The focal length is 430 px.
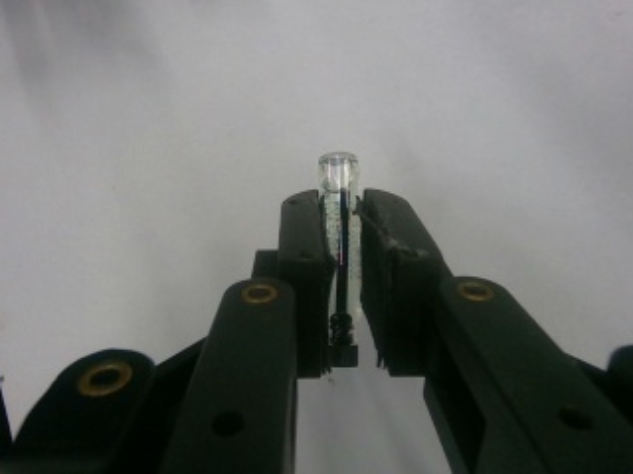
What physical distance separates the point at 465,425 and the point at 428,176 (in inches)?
3.46

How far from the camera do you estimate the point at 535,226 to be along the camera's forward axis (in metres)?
0.127

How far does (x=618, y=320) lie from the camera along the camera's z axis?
11.6 centimetres

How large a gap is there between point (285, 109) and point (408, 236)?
0.306 ft

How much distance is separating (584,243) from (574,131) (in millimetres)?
35

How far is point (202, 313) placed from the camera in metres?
0.144

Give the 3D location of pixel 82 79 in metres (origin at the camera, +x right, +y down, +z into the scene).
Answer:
(-0.102, -0.069, 0.185)

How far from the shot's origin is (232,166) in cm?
15.6

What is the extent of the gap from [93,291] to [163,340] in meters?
0.036

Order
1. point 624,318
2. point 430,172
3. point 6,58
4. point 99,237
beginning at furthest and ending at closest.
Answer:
point 6,58 > point 99,237 > point 430,172 > point 624,318

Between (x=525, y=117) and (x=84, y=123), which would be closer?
(x=525, y=117)

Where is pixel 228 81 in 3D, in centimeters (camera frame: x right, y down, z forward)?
(-3.4, -6.0, 16.6)

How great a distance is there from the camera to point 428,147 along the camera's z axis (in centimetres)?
14.1

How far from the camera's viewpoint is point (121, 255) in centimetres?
15.8

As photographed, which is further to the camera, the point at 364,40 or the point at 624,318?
the point at 364,40

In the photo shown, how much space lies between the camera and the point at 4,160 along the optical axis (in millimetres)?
184

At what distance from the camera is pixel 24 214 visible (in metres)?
0.174

